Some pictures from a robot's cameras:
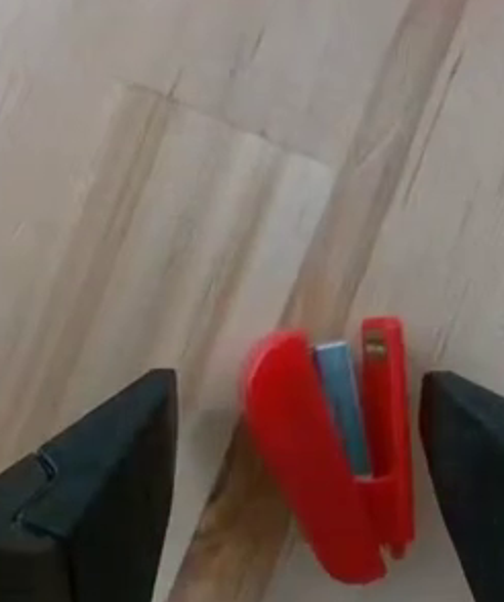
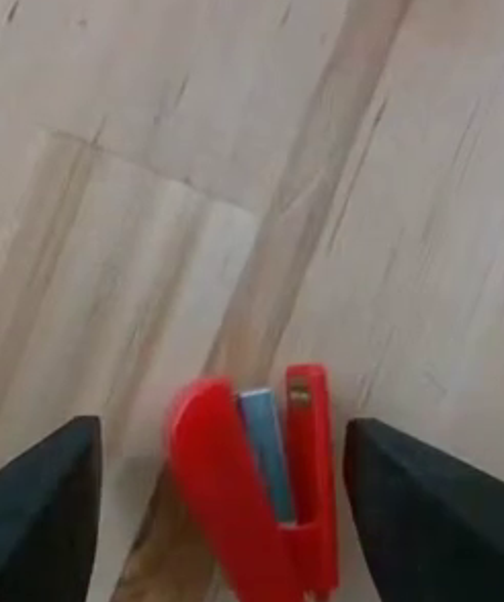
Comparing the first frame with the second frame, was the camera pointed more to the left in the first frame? yes
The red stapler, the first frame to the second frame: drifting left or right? left
